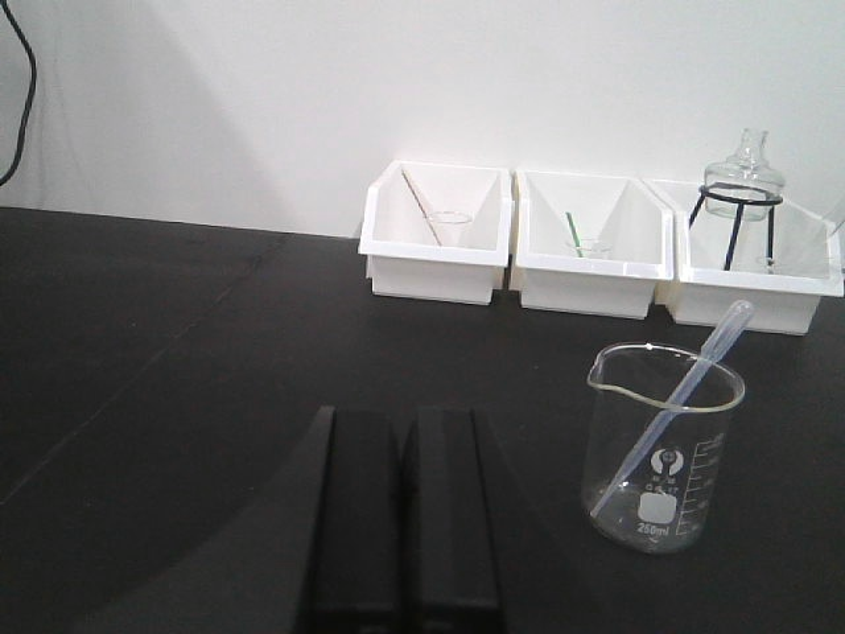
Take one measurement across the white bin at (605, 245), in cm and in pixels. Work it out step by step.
Physical span ≈ 15.2 cm
Edges: (517, 240), (671, 250)
Span in pixels = √((671 - 517)² + (250 - 240)²) = 154 px
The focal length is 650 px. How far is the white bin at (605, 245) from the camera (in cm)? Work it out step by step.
Distance from the camera = focal length × physical span / span in pixels = 650 × 15.2 / 154 = 64.2 cm
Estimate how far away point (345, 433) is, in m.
0.106
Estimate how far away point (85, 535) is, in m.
0.361
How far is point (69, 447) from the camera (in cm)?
43.6
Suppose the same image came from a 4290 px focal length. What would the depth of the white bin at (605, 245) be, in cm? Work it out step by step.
Distance from the camera = focal length × physical span / span in pixels = 4290 × 15.2 / 154 = 423.4 cm
